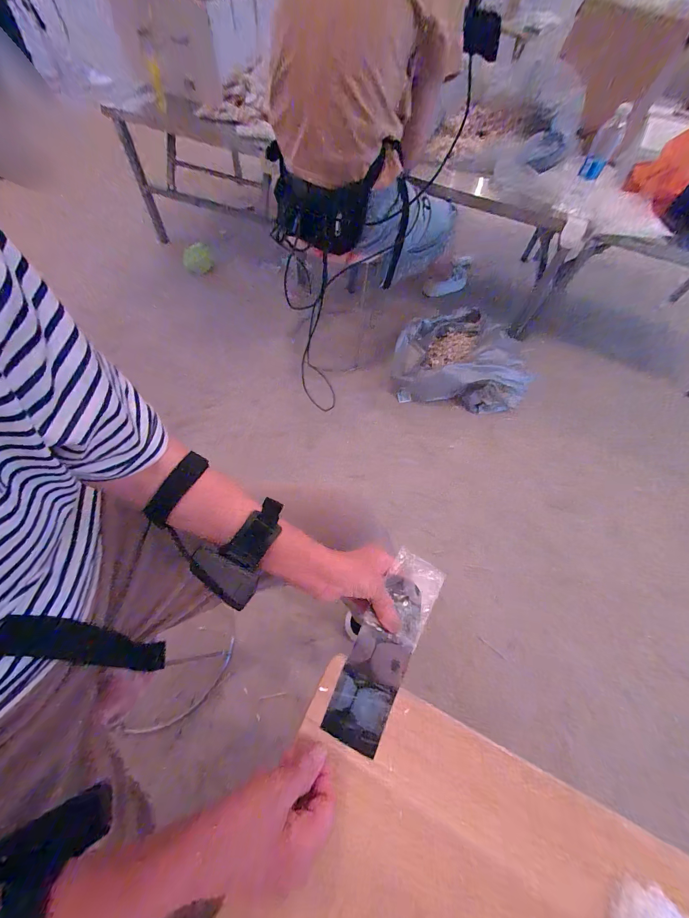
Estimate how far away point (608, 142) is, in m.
0.837
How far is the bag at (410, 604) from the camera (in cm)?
38.5
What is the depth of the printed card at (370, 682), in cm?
35.5
